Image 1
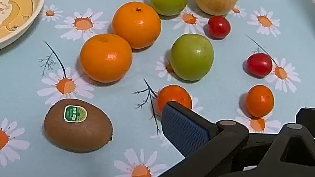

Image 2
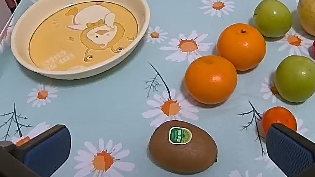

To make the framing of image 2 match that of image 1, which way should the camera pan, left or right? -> right
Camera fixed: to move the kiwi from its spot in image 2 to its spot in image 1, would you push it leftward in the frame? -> yes
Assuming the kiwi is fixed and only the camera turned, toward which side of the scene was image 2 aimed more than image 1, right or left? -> left
